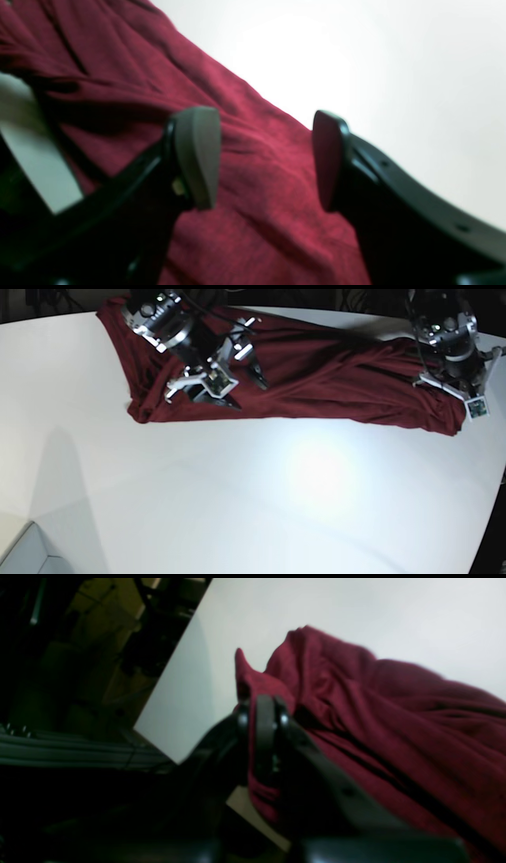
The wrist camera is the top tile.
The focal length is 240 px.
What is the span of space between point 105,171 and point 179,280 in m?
0.10

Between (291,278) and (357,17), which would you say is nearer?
(291,278)

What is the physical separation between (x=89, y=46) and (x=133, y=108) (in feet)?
0.35

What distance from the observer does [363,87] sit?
0.24 m

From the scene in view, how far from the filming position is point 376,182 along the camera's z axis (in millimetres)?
67

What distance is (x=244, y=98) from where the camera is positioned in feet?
0.74

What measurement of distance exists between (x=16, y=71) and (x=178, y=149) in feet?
0.64

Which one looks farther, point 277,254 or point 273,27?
point 273,27

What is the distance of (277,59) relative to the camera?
24.9 centimetres

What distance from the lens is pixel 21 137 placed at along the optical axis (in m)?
0.21

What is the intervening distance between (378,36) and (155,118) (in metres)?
0.25

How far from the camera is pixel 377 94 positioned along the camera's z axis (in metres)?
0.23

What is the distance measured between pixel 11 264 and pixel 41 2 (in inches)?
12.83

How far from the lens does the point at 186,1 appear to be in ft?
0.92

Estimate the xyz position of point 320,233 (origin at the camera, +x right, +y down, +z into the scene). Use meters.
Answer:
(0.049, 0.066, 0.172)

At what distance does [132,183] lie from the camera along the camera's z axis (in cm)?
6.9

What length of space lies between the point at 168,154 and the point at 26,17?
0.967ft

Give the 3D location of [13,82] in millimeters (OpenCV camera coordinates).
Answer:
(-219, -55, 231)

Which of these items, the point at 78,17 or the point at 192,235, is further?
the point at 78,17

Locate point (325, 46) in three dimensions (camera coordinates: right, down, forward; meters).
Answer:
(0.078, -0.104, 0.259)

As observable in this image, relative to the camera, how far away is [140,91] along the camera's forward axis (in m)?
0.19
